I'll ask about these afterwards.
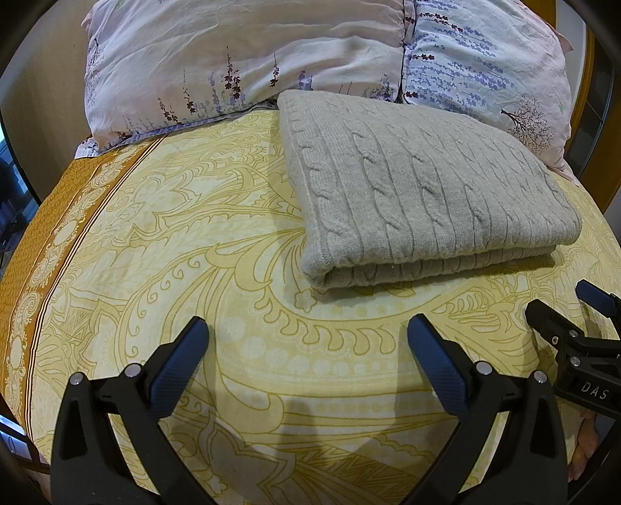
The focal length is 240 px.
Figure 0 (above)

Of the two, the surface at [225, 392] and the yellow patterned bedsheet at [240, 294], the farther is the yellow patterned bedsheet at [240, 294].
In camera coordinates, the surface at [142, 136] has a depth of 27.5 cm.
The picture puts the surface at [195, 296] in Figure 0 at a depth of 12.5 cm.
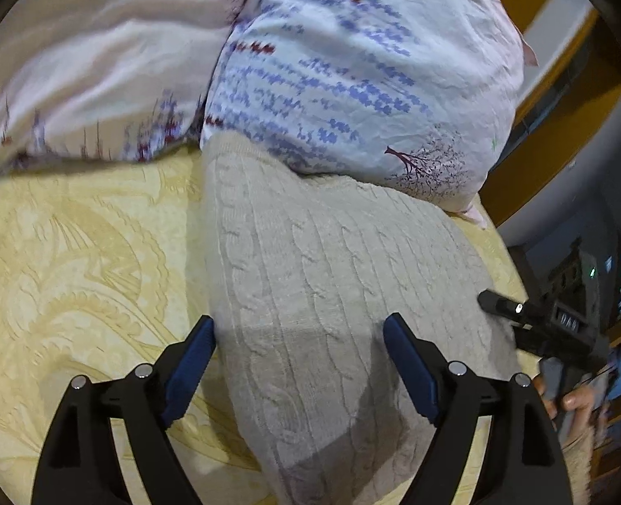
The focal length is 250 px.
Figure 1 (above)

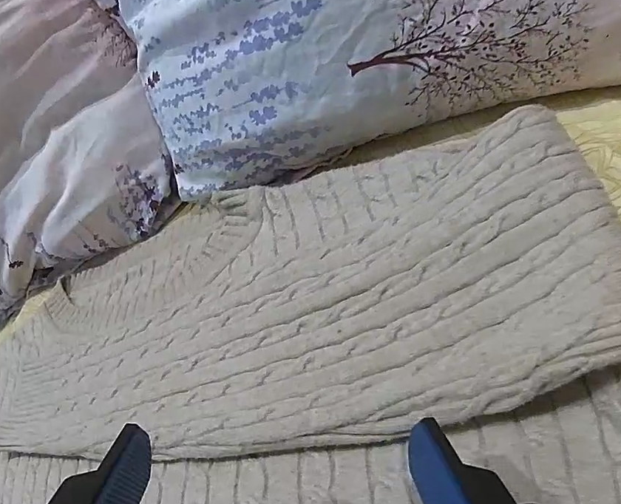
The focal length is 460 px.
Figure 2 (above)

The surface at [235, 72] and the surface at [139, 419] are 20.2 cm apart.
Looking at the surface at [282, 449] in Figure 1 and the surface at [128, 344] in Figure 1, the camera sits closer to the surface at [282, 449] in Figure 1.
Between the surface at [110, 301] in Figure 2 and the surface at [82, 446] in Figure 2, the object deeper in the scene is the surface at [110, 301] in Figure 2.
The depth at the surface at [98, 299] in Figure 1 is 10.4 cm.
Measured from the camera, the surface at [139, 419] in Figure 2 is 21.2 cm away.
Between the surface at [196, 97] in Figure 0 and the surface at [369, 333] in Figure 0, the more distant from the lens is the surface at [196, 97] in Figure 0.
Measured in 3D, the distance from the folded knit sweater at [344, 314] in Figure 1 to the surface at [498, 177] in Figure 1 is 169.8 cm.
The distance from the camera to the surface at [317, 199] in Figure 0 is 10.9 cm.
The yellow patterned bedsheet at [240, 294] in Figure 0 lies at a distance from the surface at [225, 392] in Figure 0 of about 5.3 cm.
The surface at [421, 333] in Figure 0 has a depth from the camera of 9.6 cm.
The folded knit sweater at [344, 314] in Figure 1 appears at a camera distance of 11.8 cm.
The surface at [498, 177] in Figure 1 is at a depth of 123.5 cm.
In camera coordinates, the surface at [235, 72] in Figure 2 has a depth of 25.3 cm.
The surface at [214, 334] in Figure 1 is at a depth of 10.5 cm.
